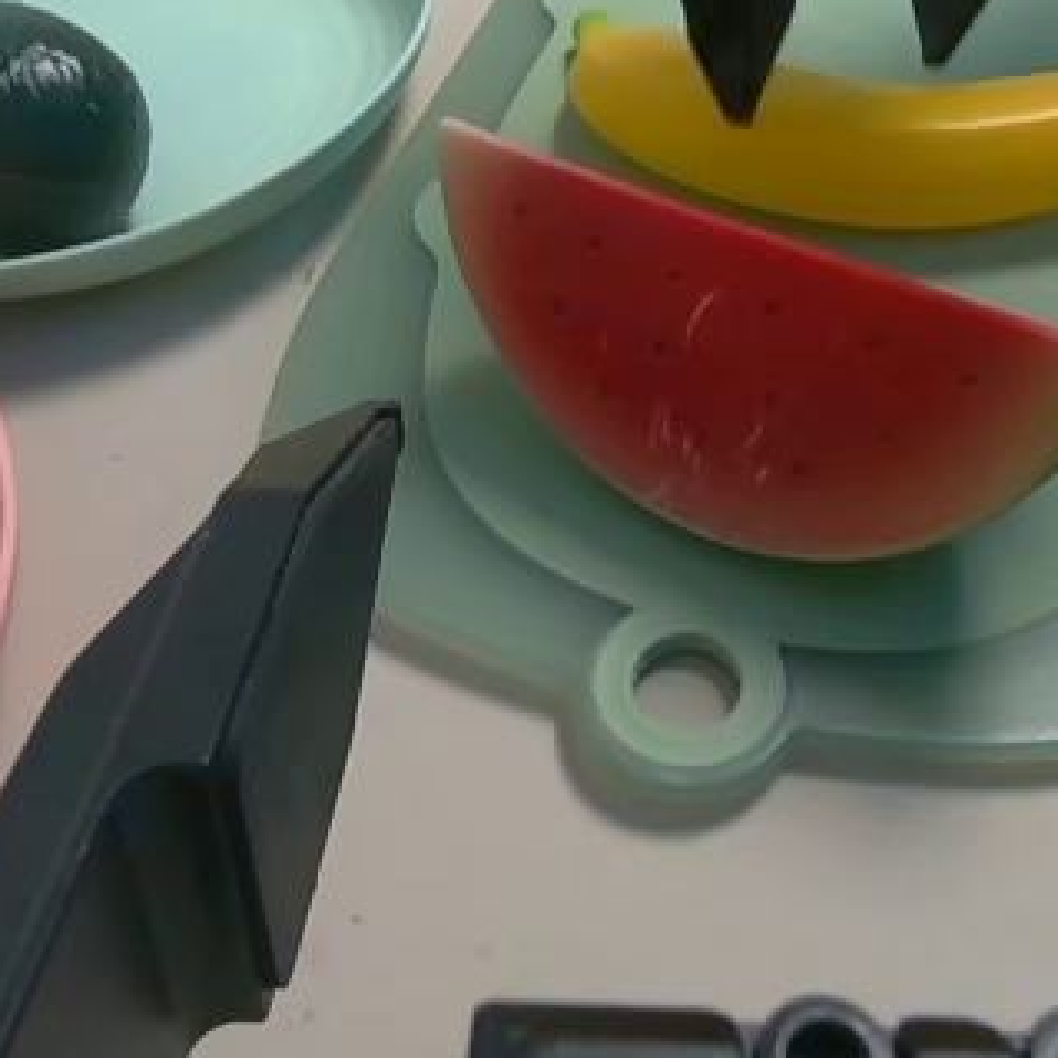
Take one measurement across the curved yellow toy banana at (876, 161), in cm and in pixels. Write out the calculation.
Physical size ≈ 3.3 cm
Edges: (870, 228), (884, 83)
Size in pixels = sqrt((884 - 870)^2 + (228 - 83)^2) = 146 px
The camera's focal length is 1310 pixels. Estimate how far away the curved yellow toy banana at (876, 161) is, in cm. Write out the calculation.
Distance = focal length * physical size / size in pixels = 1310 * 3.3 / 146 = 29.6 cm
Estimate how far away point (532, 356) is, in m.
0.239
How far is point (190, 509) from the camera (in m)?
0.258
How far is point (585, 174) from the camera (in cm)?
22.0
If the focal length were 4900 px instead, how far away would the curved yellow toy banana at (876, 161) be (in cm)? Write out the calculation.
Distance = focal length * physical size / size in pixels = 4900 * 3.3 / 146 = 110.8 cm
